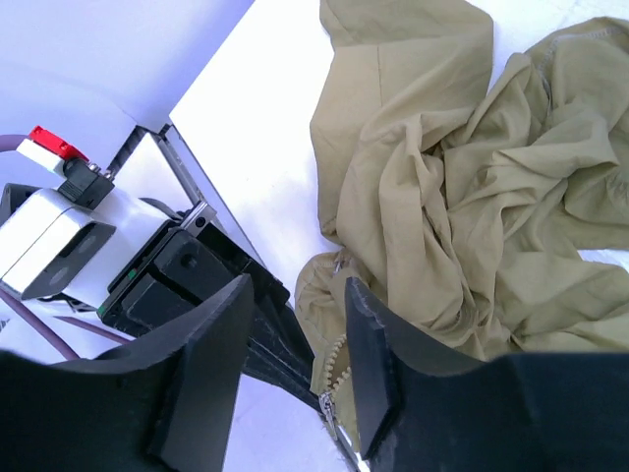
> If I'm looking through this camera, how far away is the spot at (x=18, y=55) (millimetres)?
About 478 millimetres.
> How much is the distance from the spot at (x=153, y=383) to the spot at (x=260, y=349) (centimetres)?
About 15.2 centimetres.
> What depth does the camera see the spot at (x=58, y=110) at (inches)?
About 21.7 inches.
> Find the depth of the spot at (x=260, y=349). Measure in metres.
About 0.205 metres.
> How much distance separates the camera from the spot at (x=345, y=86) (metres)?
About 0.370 metres.
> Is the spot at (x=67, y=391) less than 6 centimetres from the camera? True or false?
True.
